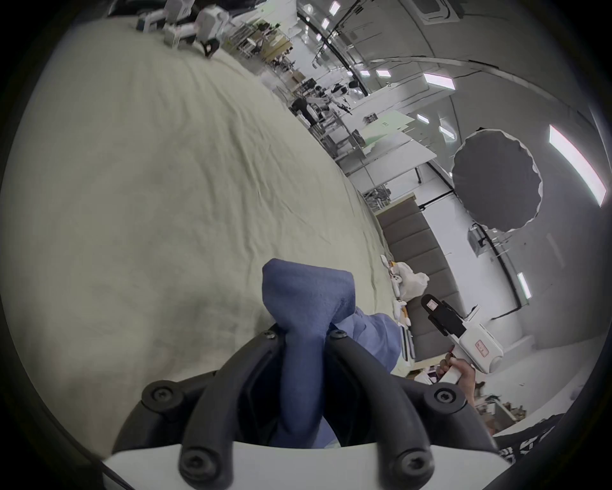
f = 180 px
> The point at column 396, row 274 and the point at column 269, row 256: which of them is farther from the lens?
point at column 396, row 274
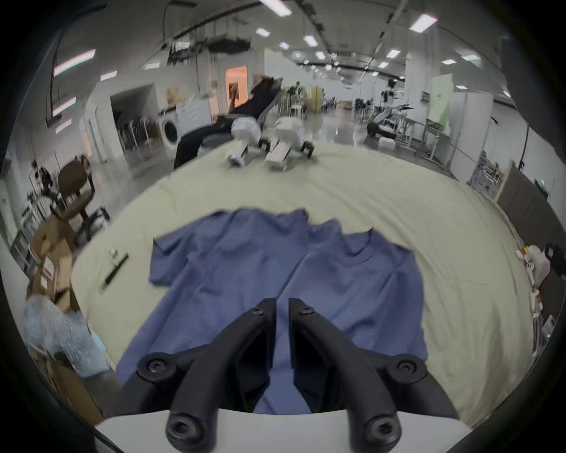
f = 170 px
> The point at column 271, row 93 and the point at column 231, row 192: which of them is farther from the lens?
point at column 271, row 93
